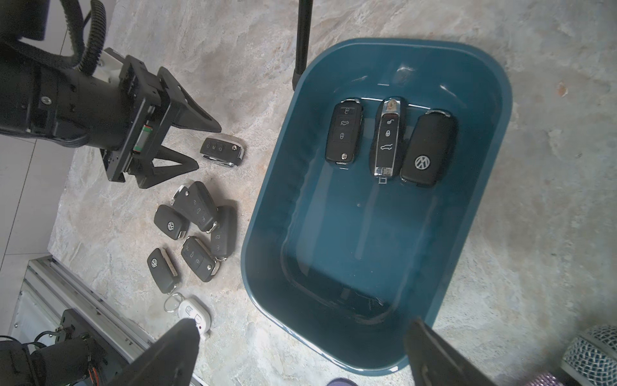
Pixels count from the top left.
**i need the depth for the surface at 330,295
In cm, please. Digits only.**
23.9

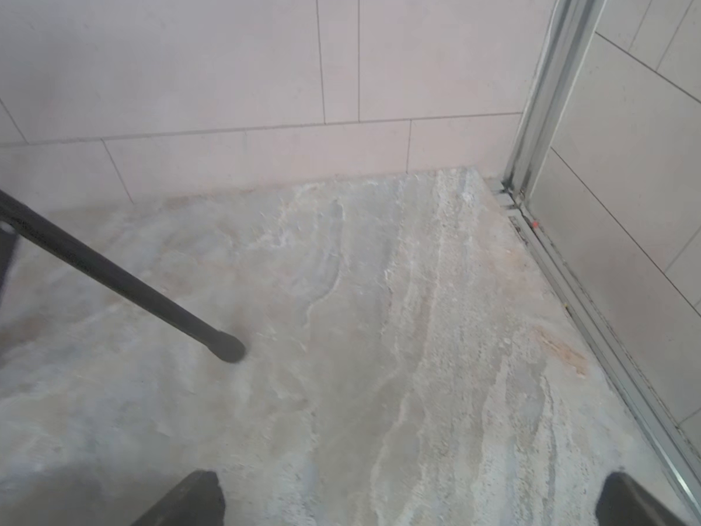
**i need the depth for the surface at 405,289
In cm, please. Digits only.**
37.4

